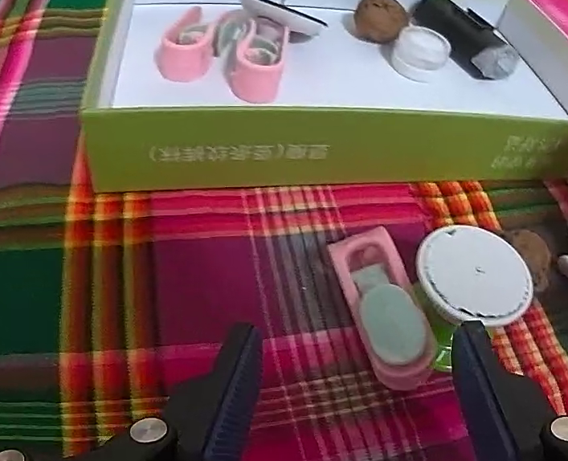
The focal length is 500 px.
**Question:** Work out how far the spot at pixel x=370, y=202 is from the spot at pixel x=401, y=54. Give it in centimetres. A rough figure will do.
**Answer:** around 10 centimetres

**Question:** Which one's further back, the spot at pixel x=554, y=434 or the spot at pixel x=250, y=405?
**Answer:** the spot at pixel x=250, y=405

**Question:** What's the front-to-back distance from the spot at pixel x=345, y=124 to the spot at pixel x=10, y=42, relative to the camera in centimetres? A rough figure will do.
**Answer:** around 6 centimetres

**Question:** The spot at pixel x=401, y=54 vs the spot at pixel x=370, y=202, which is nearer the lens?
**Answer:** the spot at pixel x=370, y=202

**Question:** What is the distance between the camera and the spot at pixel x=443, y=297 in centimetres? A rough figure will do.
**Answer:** around 12 centimetres

